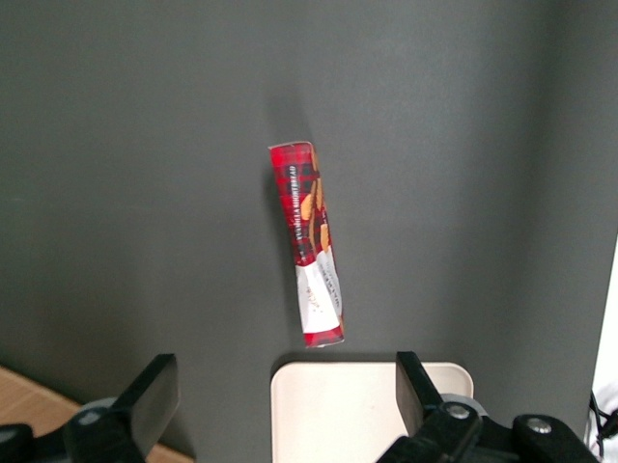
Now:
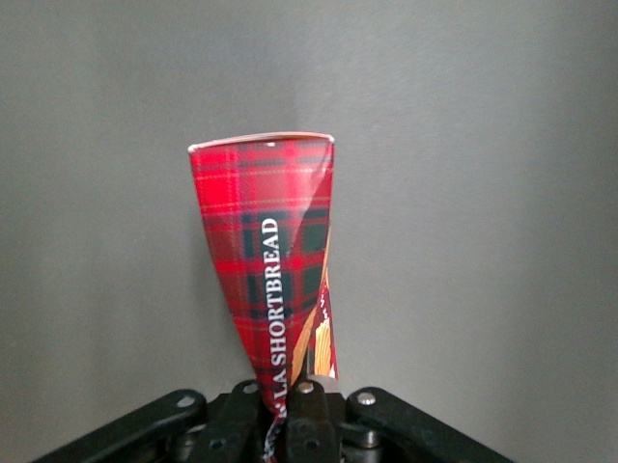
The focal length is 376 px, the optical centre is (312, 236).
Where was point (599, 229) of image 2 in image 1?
[506, 202]
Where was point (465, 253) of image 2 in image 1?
[422, 214]
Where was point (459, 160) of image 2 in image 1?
[418, 161]
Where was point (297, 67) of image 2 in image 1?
[328, 110]
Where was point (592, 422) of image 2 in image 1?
[503, 321]
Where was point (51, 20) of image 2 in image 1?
[206, 91]
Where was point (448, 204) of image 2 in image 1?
[412, 185]
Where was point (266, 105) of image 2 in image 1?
[310, 131]
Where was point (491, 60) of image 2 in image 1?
[437, 104]
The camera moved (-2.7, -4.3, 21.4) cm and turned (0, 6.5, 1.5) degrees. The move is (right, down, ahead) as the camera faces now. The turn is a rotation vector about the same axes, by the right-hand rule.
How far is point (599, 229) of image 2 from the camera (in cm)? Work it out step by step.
Match in image 1: (506, 202)
Lens distortion: small
Without the rotation = (506, 202) rotated by (0, -6.5, -1.5) degrees = (454, 199)
Disparity in x = 454 − 599 = -145 px
Pixels from centre = 454 − 312 = 142 px
Depth = (focal length × move right − pixels from centre × move ahead) / disparity = (376 × (-2.7) − 142 × 21.4) / (-145) = (-1015.2 − 3038.8) / (-145) = -4054 / (-145) = 28.0 cm
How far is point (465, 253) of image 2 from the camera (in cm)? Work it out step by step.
Match in image 1: (422, 214)
Lens distortion: small
Without the rotation = (422, 214) rotated by (0, -6.5, -1.5) degrees = (376, 212)
Disparity in x = 376 − 465 = -89 px
Pixels from centre = 376 − 312 = 64 px
Depth = (focal length × move right − pixels from centre × move ahead) / disparity = (376 × (-2.7) − 64 × 21.4) / (-89) = (-1015.2 − 1369.6) / (-89) = -2384.8 / (-89) = 26.8 cm
